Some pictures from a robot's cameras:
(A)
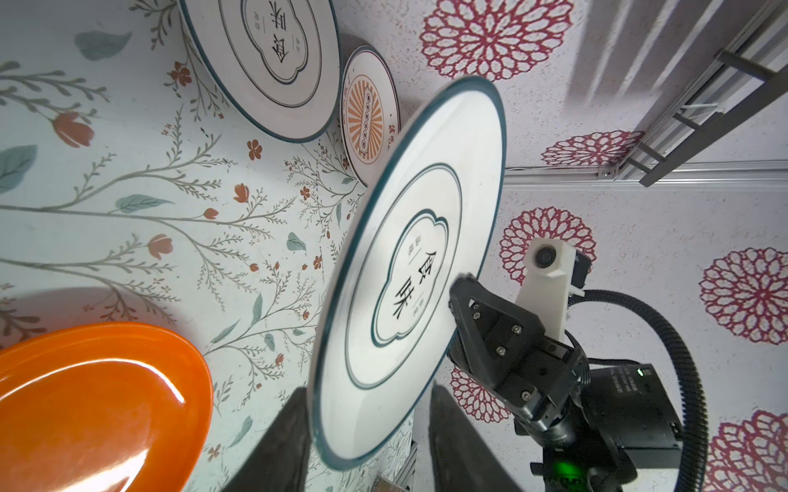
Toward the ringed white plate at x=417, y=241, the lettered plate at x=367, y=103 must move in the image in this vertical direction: down.
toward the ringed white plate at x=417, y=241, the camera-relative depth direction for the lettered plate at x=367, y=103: closer
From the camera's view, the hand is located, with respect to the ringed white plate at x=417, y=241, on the left.
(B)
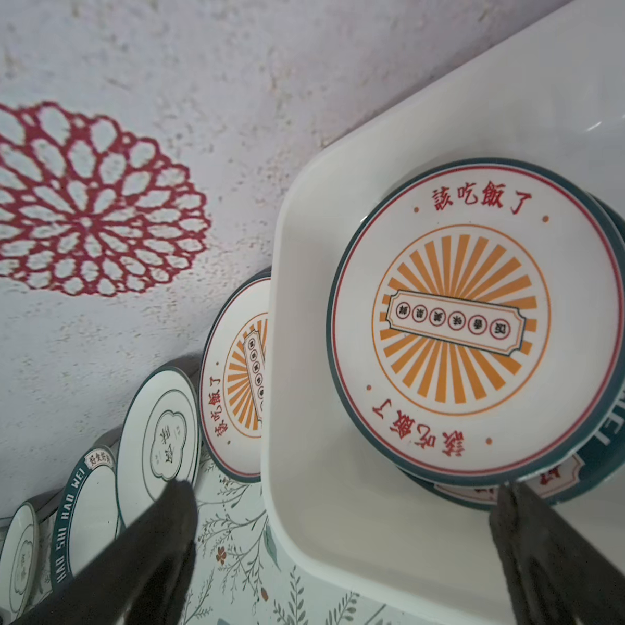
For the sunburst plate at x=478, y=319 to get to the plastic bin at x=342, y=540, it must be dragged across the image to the left.
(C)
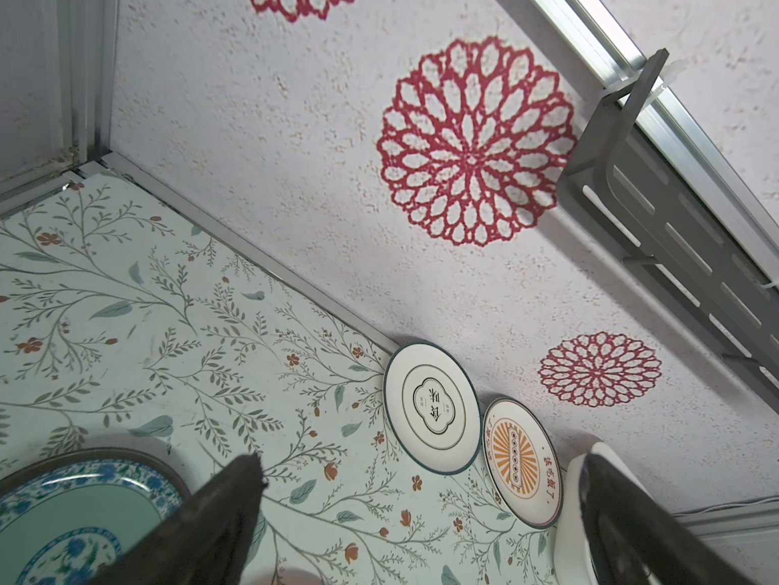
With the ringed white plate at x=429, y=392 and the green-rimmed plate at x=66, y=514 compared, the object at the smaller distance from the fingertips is the green-rimmed plate.
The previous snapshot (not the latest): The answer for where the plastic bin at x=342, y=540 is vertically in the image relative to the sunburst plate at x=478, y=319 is down.
